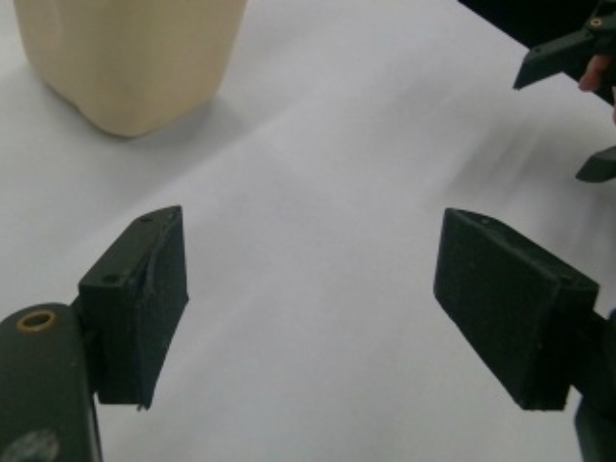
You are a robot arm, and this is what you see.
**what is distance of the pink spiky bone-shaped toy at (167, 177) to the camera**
No pink spiky bone-shaped toy in view, so I can't say.

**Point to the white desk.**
(324, 193)

